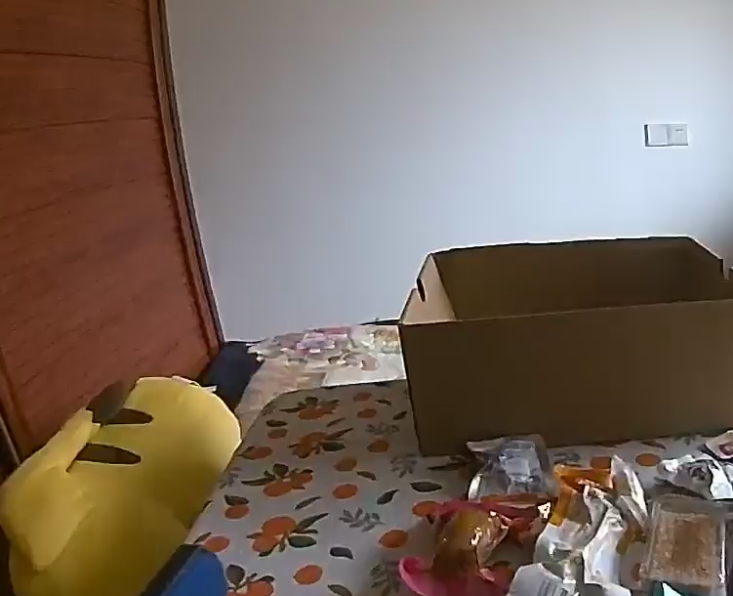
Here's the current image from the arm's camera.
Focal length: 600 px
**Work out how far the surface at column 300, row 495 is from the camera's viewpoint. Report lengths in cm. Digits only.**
48.0

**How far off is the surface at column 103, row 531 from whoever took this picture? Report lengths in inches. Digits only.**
23.0

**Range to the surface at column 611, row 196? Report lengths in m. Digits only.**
2.139

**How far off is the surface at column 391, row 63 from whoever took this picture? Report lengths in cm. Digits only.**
212.6

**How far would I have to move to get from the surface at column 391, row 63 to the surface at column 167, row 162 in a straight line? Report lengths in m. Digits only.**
1.141

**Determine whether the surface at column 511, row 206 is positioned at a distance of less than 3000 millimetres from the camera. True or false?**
true

